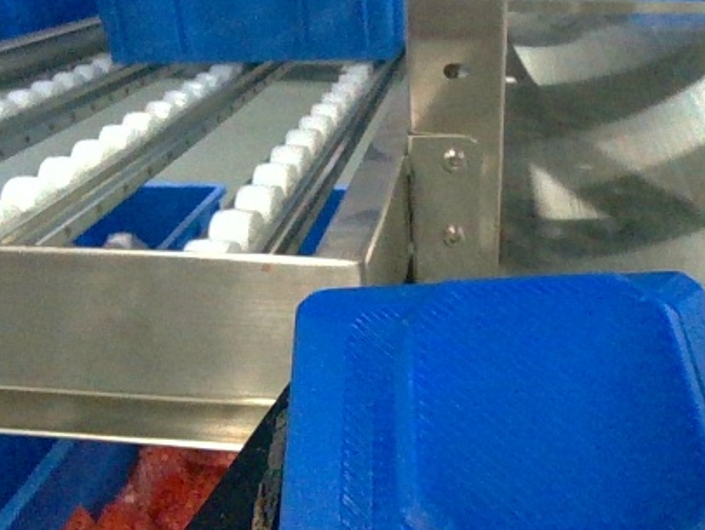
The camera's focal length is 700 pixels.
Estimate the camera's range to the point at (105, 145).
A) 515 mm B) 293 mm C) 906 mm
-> A) 515 mm
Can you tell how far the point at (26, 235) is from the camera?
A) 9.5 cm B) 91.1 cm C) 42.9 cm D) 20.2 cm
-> C) 42.9 cm
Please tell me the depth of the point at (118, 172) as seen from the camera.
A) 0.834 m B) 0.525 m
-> B) 0.525 m
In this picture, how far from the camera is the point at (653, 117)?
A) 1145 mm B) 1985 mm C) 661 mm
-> C) 661 mm
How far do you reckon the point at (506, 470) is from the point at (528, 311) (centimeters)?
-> 1.6 cm.
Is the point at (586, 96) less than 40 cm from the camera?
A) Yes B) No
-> B) No
